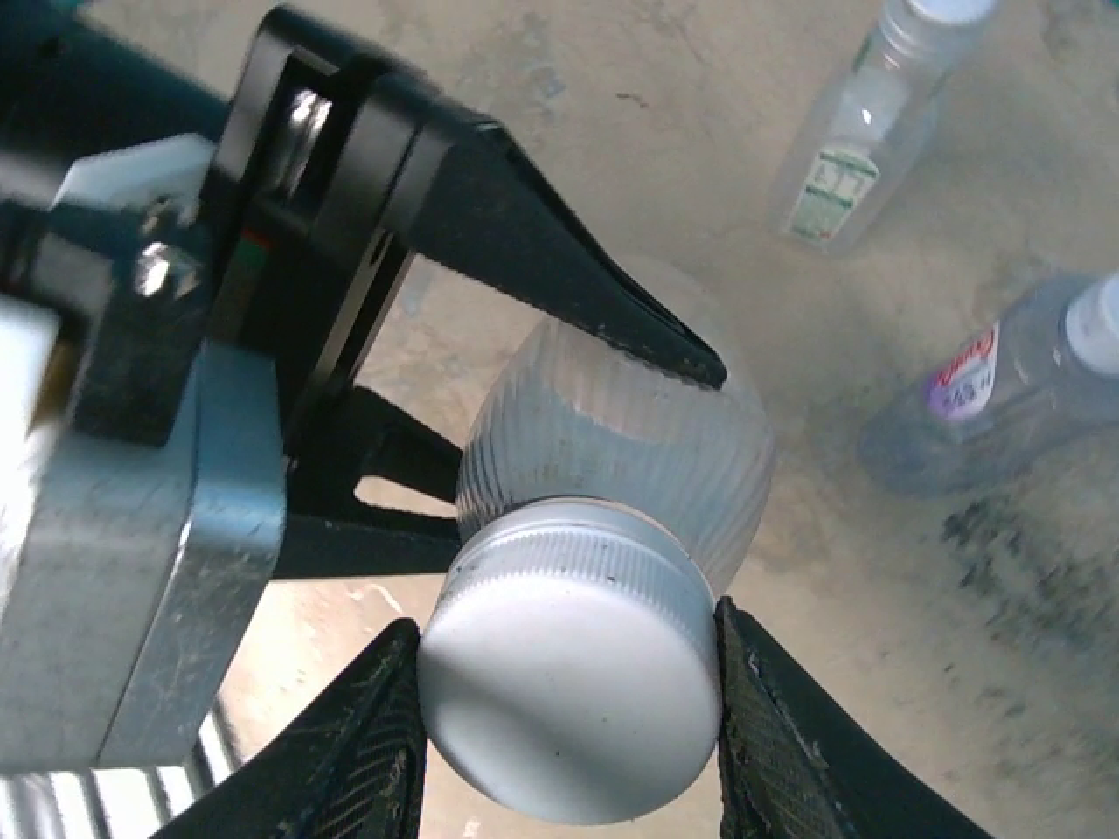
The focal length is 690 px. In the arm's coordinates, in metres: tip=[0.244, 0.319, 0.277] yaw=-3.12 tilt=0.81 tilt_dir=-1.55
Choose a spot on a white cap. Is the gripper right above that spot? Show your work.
White cap: pixel (569, 656)
Going straight down, the gripper lands at: (570, 649)
Error right in the picture ≈ 0.000 m
Error up in the picture ≈ -0.001 m
Picture right, in the arm's axes = (cos(yaw), sin(yaw)) = (cos(-3.12), sin(-3.12)) = (-1.000, -0.022)
Picture up, in the arm's axes = (-sin(yaw), cos(yaw)) = (0.022, -1.000)
Move = error right * picture right + error up * picture up = 0.000 * (-1.000, -0.022) + (-0.001) * (0.022, -1.000) = (0.000, 0.001) m
Goal = tip + move = (0.244, 0.319) + (0.000, 0.001) = (0.244, 0.320) m
Length of the move = sqrt(0.000^2 + 0.001^2) = 0.001 m
Lined up (within 0.02 m)? 0.001 < 0.02, so yes
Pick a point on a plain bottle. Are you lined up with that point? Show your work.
Plain bottle: pixel (864, 131)
Going straight down, the gripper lands at: (570, 649)
Error right in the picture ≈ 0.140 m
Error up in the picture ≈ 0.231 m
Picture right, in the arm's axes = (cos(yaw), sin(yaw)) = (cos(-3.12), sin(-3.12)) = (-1.000, -0.022)
Picture up, in the arm's axes = (-sin(yaw), cos(yaw)) = (0.022, -1.000)
Move = error right * picture right + error up * picture up = 0.140 * (-1.000, -0.022) + 0.231 * (0.022, -1.000) = (-0.135, -0.234) m
Goal = tip + move = (0.244, 0.319) + (-0.135, -0.234) = (0.109, 0.085) m
Length of the move = sqrt((-0.135)^2 + (-0.234)^2) = 0.270 m
Lined up (within 0.02 m)? 0.270 >= 0.02, so no
